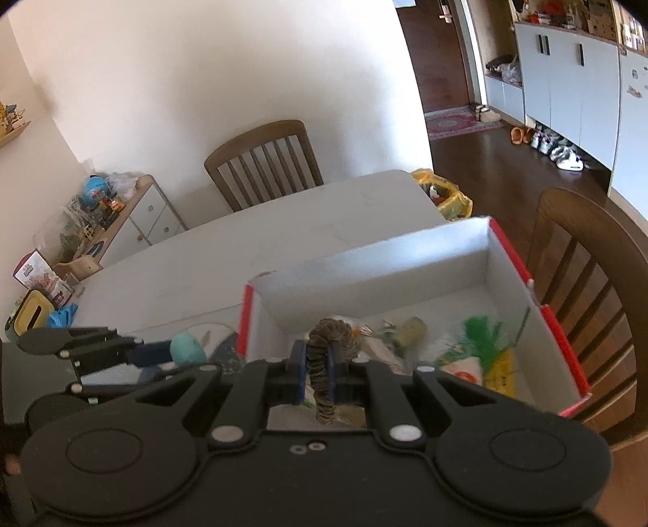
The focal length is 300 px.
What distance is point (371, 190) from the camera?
1.837 feet

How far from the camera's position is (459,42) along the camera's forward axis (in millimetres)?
1929

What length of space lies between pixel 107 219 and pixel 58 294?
41.6 cm

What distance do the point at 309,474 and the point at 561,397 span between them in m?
0.240

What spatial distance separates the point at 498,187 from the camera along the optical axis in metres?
1.560

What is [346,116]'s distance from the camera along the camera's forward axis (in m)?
1.127

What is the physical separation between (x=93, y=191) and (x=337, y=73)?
1199mm

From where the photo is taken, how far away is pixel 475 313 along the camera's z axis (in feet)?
1.042

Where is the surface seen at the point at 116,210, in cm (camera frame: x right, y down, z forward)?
(-85.9, -28.8, 106.4)

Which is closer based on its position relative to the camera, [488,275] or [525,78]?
[488,275]

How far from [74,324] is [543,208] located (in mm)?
1153

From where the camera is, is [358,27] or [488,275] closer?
[488,275]

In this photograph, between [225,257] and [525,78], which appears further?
[525,78]

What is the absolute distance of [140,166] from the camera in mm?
1190

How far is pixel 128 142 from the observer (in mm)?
1094

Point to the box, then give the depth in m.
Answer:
(445, 290), 0.344 m

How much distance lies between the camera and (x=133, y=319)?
1.815 feet

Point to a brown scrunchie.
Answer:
(324, 385)

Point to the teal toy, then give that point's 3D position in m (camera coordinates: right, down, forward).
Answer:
[187,349], at (-0.091, 0.050, 0.194)

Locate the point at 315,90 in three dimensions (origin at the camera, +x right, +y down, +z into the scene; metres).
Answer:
(-0.008, -0.751, 1.044)
